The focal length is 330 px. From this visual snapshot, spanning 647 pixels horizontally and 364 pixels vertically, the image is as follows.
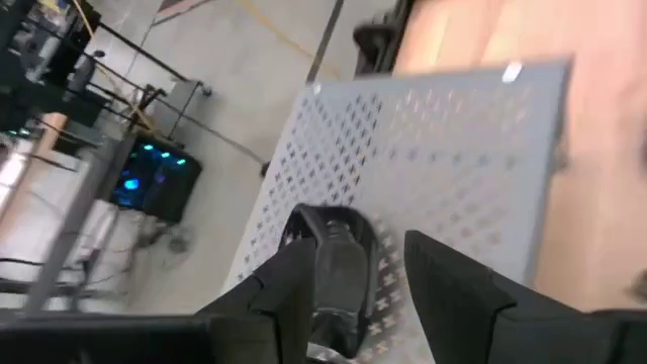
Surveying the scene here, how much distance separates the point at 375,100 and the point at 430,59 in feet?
0.75

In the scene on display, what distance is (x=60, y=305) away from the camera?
2.22 metres

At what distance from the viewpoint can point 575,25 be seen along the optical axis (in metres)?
0.35

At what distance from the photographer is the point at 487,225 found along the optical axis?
0.18 metres

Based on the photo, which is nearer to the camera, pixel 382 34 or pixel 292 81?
pixel 382 34

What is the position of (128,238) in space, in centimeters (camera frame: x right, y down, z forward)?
(-141.5, 38.1, 233.3)

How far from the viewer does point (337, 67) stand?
1870 millimetres

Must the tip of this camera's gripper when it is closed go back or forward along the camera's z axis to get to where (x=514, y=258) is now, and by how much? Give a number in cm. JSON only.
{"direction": "forward", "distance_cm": 5.9}

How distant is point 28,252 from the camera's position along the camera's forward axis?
8.609 feet

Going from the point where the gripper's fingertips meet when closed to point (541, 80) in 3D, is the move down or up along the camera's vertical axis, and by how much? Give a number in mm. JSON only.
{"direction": "up", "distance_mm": 82}

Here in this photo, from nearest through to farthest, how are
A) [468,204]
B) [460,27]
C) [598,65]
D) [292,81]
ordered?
[468,204] → [598,65] → [460,27] → [292,81]

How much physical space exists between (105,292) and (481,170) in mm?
2932

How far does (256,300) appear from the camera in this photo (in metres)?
0.06

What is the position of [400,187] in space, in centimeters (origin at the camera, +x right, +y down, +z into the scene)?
(5.1, 0.2, 22.3)

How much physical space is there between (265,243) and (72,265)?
2721mm

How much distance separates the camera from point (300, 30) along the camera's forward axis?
86.78 inches

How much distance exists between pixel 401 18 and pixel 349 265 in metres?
0.42

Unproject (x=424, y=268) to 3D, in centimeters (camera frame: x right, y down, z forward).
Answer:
(2.6, 2.2, 8.8)

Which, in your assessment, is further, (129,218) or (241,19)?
(241,19)

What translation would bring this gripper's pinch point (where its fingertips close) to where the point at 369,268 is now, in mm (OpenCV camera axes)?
(17, 34, 98)

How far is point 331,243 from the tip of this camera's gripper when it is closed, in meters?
0.09

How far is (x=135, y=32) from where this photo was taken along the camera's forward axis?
414.2cm

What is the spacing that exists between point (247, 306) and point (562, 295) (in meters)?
0.31

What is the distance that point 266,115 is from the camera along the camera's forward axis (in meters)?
2.06

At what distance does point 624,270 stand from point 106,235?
2637mm

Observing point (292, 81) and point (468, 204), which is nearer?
point (468, 204)

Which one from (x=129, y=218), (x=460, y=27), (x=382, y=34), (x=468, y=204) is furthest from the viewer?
(x=129, y=218)
